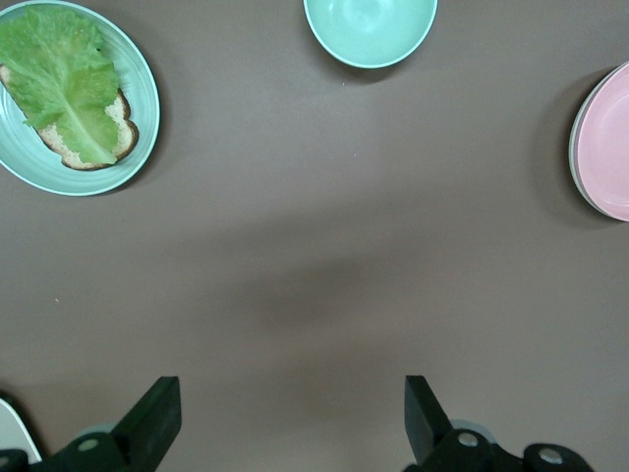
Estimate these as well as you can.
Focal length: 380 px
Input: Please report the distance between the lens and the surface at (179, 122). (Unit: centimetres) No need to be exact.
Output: 44 centimetres
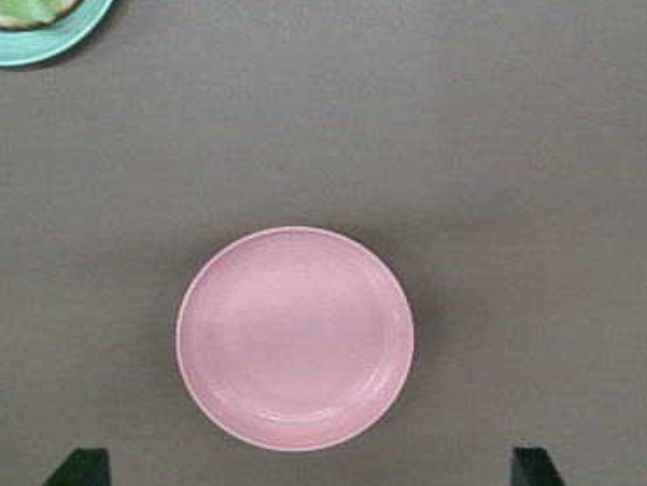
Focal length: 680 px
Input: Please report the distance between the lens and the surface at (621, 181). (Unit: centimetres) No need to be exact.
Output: 57 centimetres
